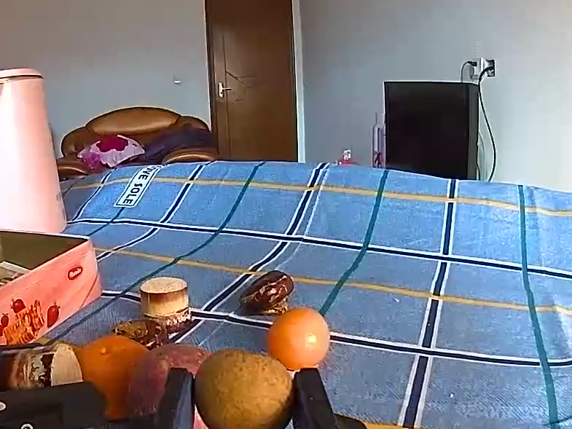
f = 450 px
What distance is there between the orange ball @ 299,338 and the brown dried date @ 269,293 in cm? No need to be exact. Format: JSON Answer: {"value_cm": 6}
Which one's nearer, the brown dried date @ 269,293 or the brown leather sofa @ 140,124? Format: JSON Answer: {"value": "brown dried date"}
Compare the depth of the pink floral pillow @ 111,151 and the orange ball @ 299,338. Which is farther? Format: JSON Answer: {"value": "pink floral pillow"}
